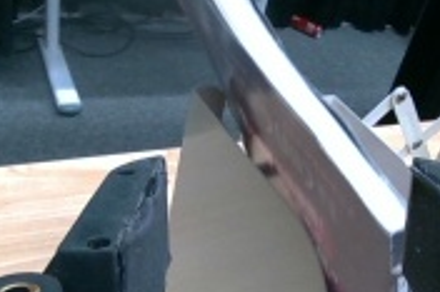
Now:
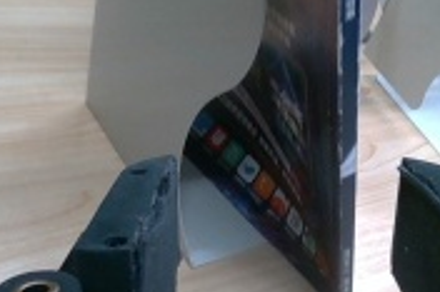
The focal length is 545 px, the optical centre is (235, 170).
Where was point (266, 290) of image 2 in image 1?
out of view
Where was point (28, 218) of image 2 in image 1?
out of view
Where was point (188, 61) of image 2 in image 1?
out of view
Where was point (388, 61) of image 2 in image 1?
hidden
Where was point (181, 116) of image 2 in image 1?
out of view
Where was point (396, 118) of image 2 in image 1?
hidden
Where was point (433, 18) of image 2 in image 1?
out of view
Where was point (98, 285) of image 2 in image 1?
on the gripper
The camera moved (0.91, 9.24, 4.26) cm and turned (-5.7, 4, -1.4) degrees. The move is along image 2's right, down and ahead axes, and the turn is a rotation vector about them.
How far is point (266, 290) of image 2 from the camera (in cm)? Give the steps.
In image 1: out of view, so can't triangulate
Estimated depth ≈ 27.7 cm
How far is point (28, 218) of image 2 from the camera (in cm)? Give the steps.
In image 1: out of view, so can't triangulate
Estimated depth ≈ 26.9 cm
